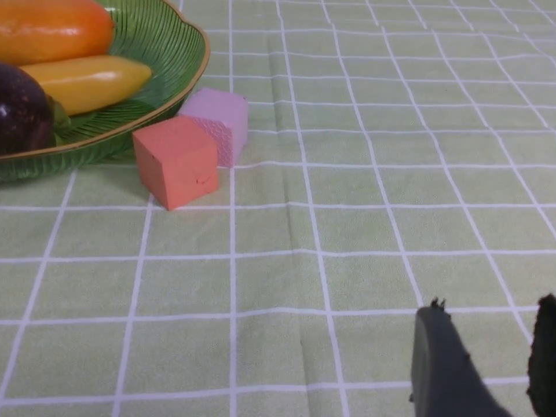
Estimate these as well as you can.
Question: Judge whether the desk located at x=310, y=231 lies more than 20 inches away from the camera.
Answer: Nope

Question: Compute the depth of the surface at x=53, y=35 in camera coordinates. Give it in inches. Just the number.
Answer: 14.4

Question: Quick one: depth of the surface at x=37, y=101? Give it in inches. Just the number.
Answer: 11.8

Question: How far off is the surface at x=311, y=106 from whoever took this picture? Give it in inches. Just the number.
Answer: 15.7

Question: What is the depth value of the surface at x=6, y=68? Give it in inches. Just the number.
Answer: 11.7

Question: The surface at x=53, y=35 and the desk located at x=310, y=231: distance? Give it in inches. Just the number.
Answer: 8.9

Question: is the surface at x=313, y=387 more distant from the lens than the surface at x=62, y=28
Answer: Nope

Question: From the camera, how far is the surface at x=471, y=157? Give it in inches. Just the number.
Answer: 14.4

